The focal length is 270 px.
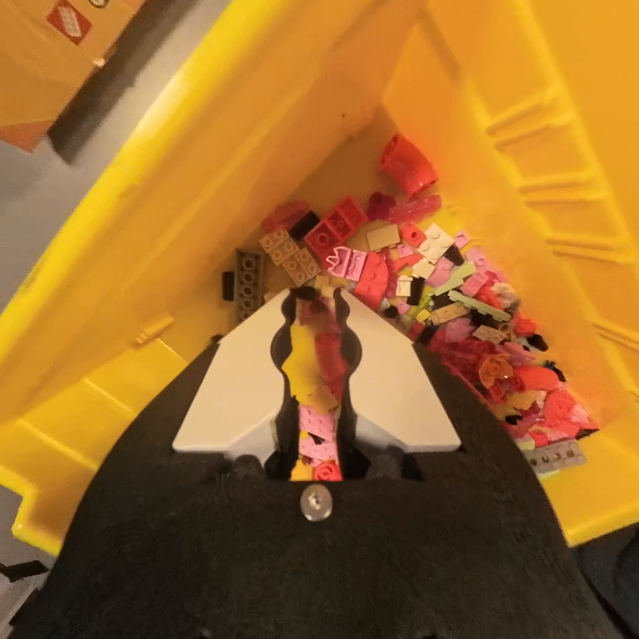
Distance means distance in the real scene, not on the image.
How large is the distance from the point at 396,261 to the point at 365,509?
0.405 ft

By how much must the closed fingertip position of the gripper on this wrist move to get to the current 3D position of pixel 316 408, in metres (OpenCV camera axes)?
(-0.002, 0.078, 0.039)

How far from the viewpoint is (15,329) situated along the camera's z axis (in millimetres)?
62

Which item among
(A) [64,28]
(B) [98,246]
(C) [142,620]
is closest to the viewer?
(C) [142,620]

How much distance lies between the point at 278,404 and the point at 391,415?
30 mm

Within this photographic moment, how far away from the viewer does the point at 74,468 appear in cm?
10.9

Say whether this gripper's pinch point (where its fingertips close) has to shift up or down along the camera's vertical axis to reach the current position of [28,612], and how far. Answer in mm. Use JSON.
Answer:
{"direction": "down", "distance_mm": 60}

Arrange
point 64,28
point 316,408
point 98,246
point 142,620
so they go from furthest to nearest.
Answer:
point 316,408 → point 64,28 → point 98,246 → point 142,620

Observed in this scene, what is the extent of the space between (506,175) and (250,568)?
5.10 inches

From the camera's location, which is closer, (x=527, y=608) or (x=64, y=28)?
(x=527, y=608)

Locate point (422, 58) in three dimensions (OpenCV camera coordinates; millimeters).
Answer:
(34, -86, 88)

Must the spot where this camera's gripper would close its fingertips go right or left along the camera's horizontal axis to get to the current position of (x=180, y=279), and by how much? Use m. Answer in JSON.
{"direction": "left", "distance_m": 0.064}

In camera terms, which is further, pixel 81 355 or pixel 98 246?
pixel 81 355

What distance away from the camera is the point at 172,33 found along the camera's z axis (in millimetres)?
119

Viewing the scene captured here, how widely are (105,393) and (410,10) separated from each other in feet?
0.614

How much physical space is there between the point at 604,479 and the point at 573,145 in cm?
22.0

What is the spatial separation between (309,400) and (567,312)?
15.1 centimetres

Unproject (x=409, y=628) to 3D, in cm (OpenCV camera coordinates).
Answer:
(1.3, 4.3, 3.7)

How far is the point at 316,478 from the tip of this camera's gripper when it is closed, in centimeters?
14.6

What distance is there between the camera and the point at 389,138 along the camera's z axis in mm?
131

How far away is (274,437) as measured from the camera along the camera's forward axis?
0.228 ft

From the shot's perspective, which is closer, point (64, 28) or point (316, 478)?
point (64, 28)

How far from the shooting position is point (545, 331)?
15.4 cm

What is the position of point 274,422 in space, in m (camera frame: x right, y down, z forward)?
(-0.011, 0.026, 0.069)

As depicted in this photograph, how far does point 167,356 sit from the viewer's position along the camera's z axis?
0.562 ft

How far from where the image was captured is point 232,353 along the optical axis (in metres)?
0.091

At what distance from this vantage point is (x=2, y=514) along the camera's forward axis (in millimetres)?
247
